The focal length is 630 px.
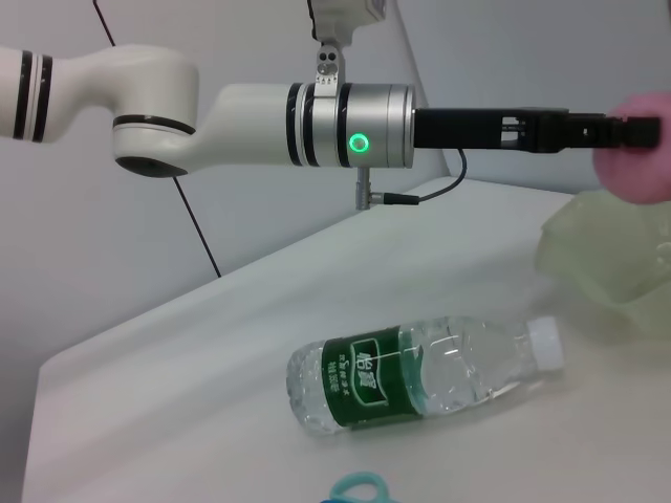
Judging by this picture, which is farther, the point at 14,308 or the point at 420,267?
the point at 14,308

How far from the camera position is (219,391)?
55.3 centimetres

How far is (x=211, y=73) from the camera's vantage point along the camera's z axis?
797 millimetres

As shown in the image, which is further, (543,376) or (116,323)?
(116,323)

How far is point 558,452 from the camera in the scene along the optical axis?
13.90 inches

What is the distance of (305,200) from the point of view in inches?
34.69

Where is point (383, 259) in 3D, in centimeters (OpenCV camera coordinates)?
(4.6, 0.7, 71.2)

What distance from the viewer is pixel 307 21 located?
2.695ft

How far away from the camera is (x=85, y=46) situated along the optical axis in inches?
29.14

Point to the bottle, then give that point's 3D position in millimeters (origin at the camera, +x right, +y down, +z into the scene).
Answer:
(419,372), at (48, 74, 395)

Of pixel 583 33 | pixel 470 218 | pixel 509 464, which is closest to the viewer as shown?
pixel 509 464

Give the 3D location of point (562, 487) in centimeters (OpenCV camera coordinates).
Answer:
(11.3, 12.1, 32.9)

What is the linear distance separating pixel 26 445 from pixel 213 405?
42.0cm

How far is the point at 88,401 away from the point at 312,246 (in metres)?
0.337

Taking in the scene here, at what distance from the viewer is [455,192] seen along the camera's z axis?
84.8 centimetres

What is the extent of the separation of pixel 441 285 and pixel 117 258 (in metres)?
0.433

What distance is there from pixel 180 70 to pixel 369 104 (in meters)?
0.144

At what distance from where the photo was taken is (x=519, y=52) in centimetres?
68.4
